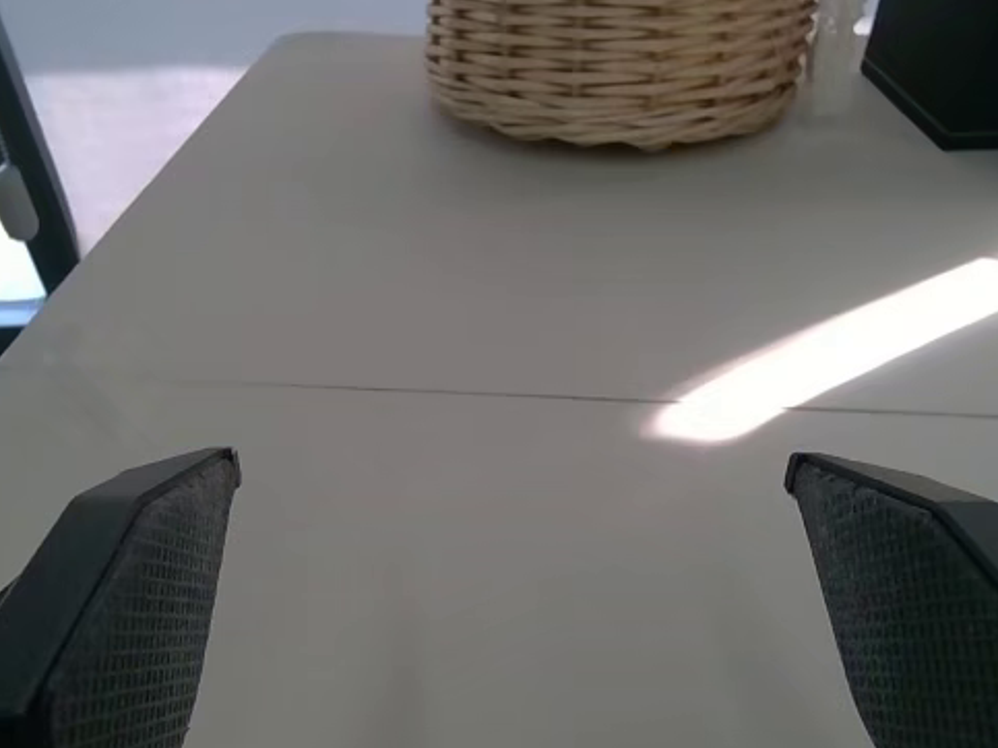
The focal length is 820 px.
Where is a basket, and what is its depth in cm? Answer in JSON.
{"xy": [649, 32], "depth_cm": 35.2}
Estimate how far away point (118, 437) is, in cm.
26.3
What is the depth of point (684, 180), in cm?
37.9
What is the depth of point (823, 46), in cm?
37.9
